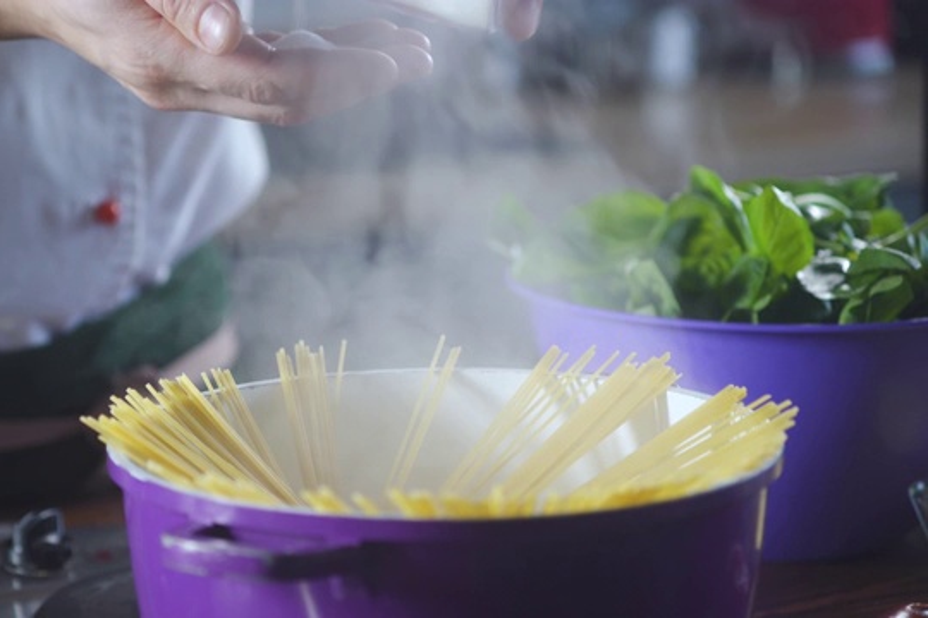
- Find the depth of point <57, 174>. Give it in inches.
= 49.3
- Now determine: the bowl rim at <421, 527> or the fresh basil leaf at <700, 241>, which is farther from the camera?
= fresh basil leaf
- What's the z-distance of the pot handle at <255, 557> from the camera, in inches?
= 27.6
